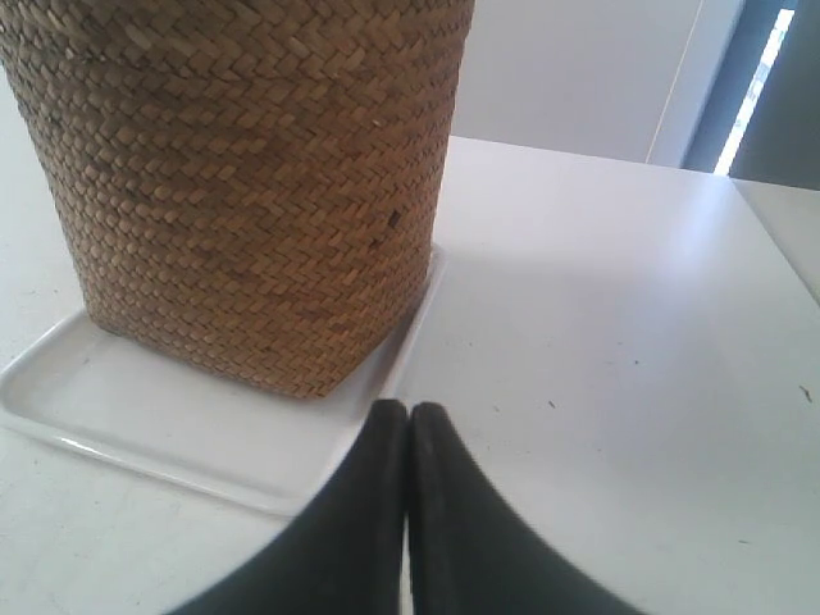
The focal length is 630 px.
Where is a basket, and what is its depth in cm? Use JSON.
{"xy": [240, 153], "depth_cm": 25.1}
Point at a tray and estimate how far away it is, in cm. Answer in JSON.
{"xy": [86, 391], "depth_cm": 33.7}
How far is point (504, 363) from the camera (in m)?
0.382
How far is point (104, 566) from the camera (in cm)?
25.6
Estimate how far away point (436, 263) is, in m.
0.473
